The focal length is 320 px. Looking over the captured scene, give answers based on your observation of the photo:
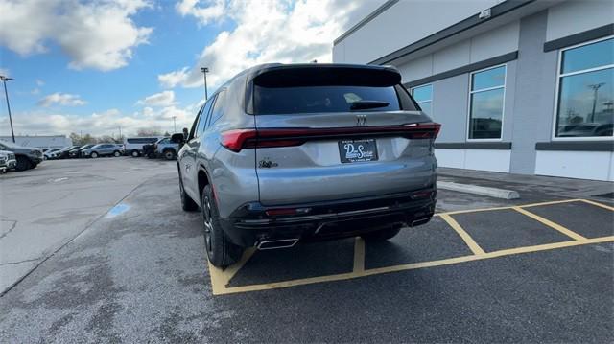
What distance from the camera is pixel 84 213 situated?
20.8 ft

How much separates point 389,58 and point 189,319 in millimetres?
13428

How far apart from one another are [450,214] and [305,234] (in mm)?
3631

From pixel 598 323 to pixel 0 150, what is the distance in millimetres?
21383

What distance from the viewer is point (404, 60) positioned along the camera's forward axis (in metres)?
13.7

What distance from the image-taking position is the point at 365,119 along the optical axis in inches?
97.6

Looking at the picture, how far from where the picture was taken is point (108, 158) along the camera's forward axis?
112 feet

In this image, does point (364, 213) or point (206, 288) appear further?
point (206, 288)

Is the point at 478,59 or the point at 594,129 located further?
the point at 478,59

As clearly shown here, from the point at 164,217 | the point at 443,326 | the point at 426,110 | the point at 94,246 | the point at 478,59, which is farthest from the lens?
the point at 426,110

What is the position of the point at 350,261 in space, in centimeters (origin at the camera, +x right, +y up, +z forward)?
(47, -97, 347)

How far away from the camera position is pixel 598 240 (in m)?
3.81

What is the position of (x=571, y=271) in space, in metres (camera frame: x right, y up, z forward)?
(2.51, -0.95, 3.04)

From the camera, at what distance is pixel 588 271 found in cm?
304

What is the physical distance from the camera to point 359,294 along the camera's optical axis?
9.03 ft

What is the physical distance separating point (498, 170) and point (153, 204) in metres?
9.81

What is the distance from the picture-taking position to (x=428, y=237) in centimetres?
411

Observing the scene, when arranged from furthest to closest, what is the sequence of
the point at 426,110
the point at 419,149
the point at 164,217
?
1. the point at 426,110
2. the point at 164,217
3. the point at 419,149

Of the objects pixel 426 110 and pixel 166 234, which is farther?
pixel 426 110

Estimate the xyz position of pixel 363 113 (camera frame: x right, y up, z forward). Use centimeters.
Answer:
(44, 46, 253)

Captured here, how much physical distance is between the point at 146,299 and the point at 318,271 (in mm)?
1583

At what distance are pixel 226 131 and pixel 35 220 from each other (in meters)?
5.45

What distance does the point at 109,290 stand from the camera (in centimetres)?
294
